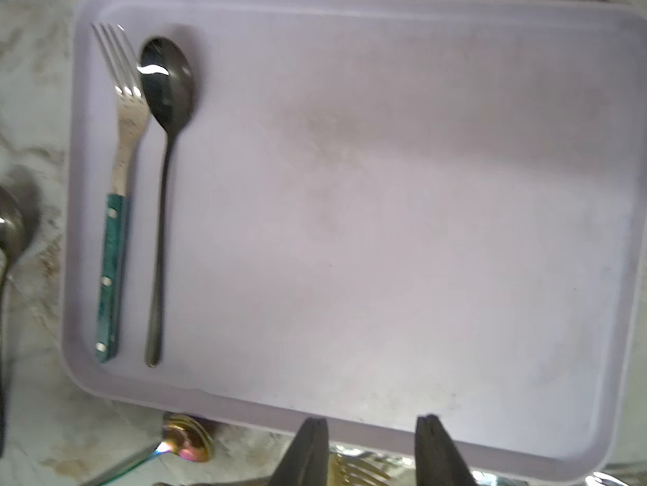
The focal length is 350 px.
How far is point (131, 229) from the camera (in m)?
0.256
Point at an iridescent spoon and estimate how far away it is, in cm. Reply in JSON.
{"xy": [186, 440], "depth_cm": 25.2}
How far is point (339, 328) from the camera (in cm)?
24.1
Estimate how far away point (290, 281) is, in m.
0.243
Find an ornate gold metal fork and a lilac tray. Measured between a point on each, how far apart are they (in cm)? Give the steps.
Ornate gold metal fork: at (357, 477), depth ≈ 24.9 cm
Lilac tray: at (417, 153), depth ≈ 22.8 cm
Difference across the image ≈ 21.2 cm
Depth difference = 24.9 - 22.8 = 2.1 cm
Total distance = √(difference across the image² + depth difference²) = √(21.2² + 2.1²) = 21.3 cm
